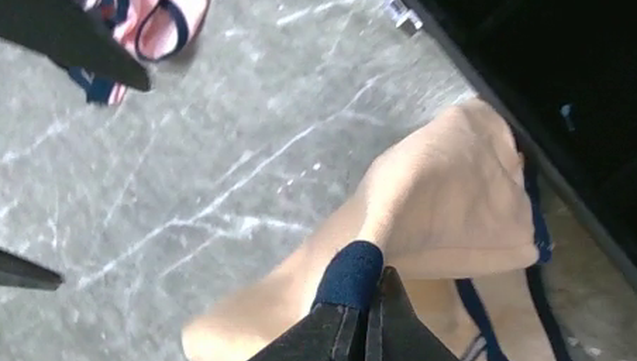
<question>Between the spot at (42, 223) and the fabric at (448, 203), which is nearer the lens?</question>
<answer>the fabric at (448, 203)</answer>
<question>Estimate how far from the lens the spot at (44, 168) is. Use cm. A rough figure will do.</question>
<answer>approximately 52 cm</answer>
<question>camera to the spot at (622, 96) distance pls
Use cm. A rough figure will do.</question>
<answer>approximately 27 cm</answer>
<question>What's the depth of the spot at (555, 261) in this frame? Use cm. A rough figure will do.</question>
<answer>approximately 28 cm</answer>
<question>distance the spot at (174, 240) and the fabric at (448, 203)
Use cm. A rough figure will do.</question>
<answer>approximately 29 cm</answer>
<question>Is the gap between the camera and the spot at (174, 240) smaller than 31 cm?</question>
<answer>nope</answer>
